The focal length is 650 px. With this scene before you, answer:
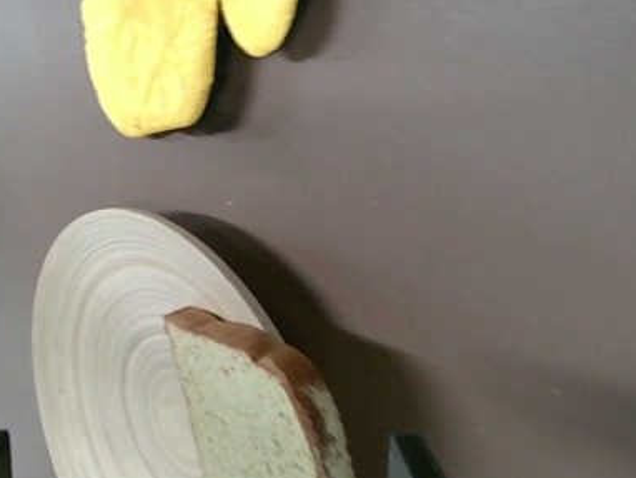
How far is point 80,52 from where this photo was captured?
44.3 cm

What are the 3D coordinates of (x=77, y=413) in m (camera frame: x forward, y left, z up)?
(0.482, 0.184, -0.134)

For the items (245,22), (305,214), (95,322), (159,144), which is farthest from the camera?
(95,322)

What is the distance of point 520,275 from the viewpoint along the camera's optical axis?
0.28 metres

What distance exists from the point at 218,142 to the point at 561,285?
200 mm

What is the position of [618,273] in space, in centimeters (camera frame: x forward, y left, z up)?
(25.2, -11.1, -1.3)

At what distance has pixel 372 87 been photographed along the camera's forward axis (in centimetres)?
30.1

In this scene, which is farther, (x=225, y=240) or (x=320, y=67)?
(x=225, y=240)

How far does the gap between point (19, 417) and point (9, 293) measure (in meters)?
0.13

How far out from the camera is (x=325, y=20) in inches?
12.18

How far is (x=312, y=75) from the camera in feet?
1.05

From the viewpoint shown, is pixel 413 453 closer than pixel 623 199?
Yes

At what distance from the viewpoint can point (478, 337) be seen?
0.959ft

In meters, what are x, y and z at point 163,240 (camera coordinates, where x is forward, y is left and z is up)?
(0.357, 0.087, -0.001)

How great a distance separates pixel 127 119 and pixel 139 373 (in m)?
0.18

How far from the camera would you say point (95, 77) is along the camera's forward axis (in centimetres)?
39.3

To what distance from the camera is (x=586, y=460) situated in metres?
0.27

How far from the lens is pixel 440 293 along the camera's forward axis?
300 mm

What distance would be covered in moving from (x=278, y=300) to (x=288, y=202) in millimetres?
58

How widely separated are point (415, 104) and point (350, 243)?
0.08 m

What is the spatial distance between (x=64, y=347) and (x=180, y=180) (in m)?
0.17

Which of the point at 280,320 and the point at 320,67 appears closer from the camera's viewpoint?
the point at 320,67

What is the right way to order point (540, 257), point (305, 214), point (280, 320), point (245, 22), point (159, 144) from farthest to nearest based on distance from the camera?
point (159, 144), point (280, 320), point (305, 214), point (245, 22), point (540, 257)
